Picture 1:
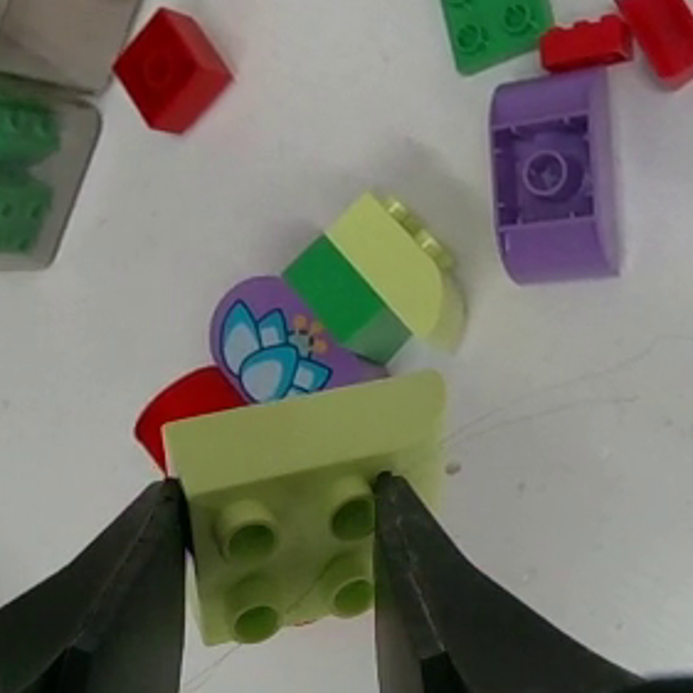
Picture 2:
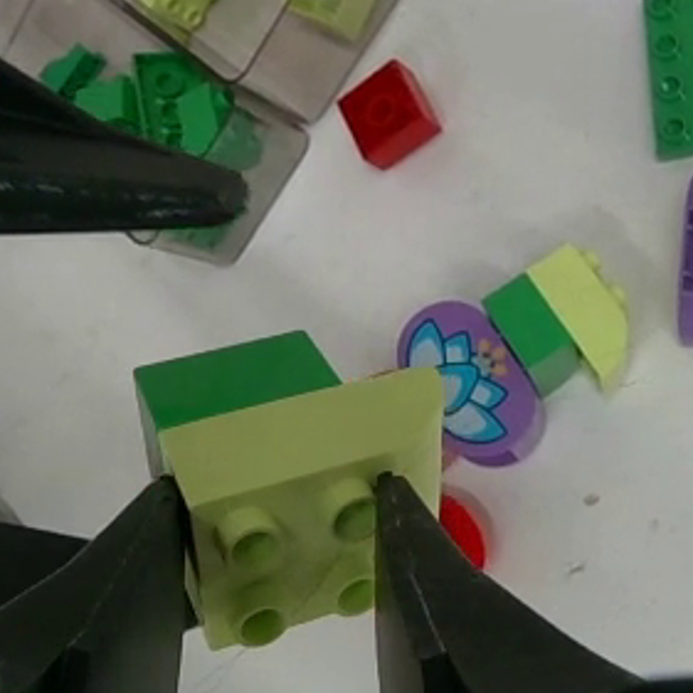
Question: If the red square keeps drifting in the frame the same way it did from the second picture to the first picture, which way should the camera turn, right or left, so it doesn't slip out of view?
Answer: left

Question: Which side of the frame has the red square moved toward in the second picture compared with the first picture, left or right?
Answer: right

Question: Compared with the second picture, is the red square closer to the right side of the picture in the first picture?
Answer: no

